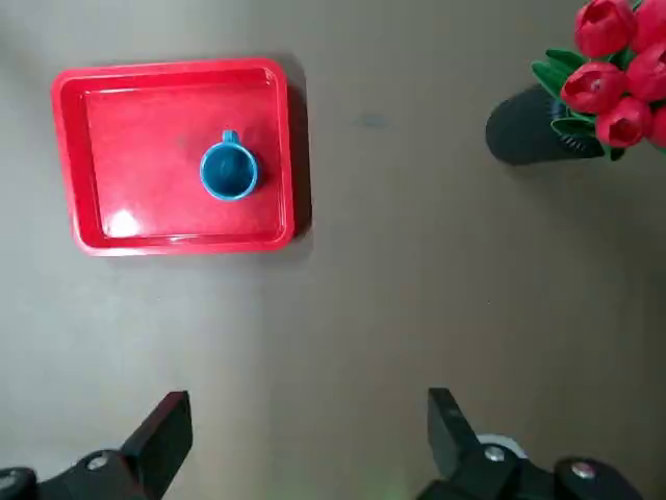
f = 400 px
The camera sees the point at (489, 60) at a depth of 0.556 meters.
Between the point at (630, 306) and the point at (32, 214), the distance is 0.928 meters.
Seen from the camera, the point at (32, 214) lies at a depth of 0.618 meters.
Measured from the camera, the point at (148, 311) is 0.640 meters away.
